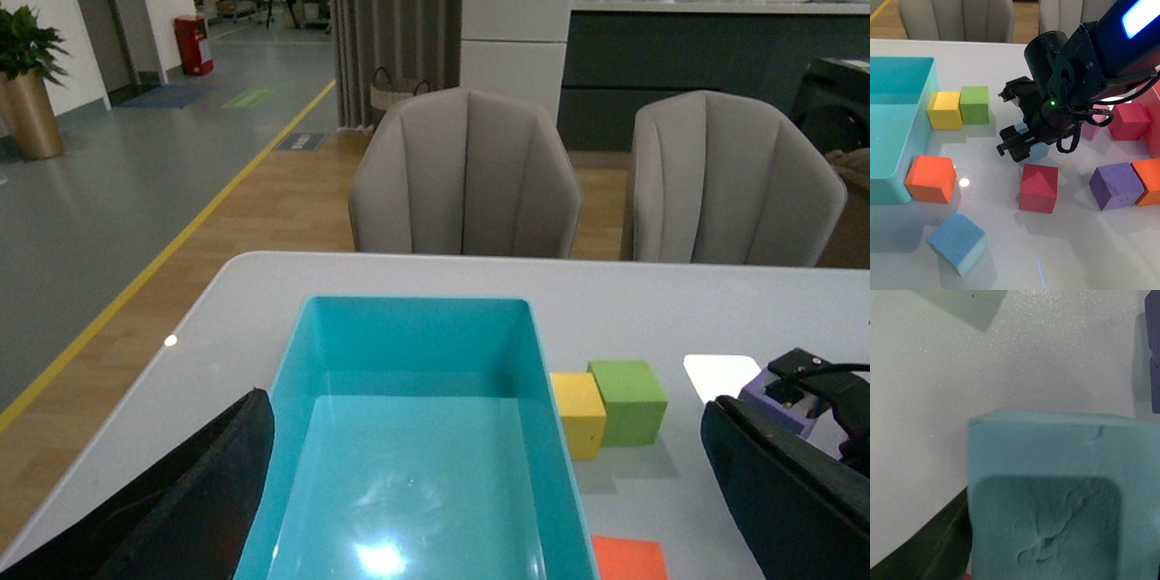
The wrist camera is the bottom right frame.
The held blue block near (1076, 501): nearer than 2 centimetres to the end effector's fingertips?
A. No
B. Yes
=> A. No
